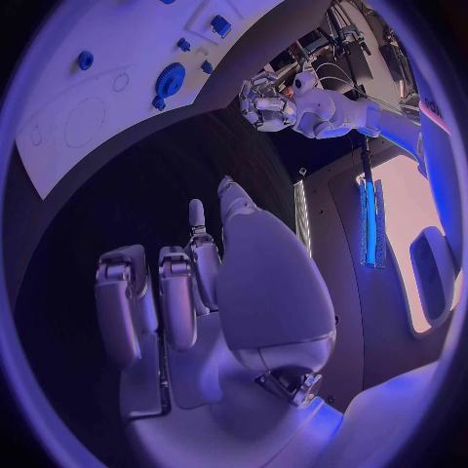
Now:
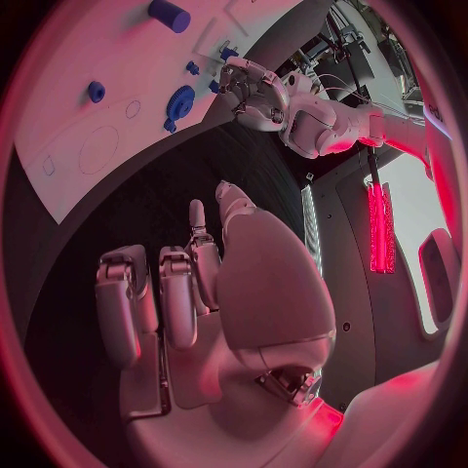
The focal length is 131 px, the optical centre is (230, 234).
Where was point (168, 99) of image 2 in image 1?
[157, 75]
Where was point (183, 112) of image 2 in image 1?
[173, 89]
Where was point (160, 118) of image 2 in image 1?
[148, 94]
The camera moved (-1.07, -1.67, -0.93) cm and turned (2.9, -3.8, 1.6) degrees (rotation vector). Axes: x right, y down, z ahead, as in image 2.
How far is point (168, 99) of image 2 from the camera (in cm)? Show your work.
Same point in image 1: (157, 75)
Lens distortion: too large to triangulate
Estimated depth ~ 15.9 cm
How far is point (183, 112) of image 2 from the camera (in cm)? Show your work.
Same point in image 1: (173, 89)
Lens distortion: too large to triangulate
Estimated depth ~ 19.4 cm
